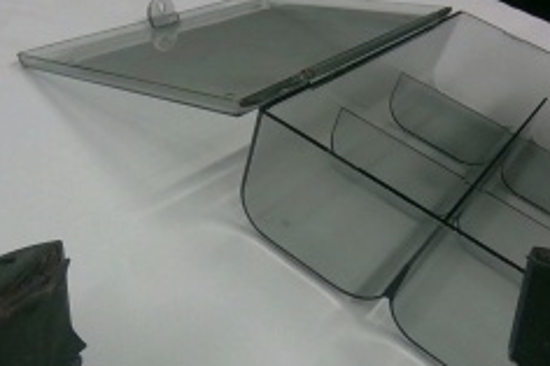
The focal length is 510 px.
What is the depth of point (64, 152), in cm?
18.9
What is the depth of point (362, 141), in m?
0.23
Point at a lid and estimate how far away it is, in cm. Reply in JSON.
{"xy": [140, 57], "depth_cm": 24.3}
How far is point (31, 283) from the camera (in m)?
0.08
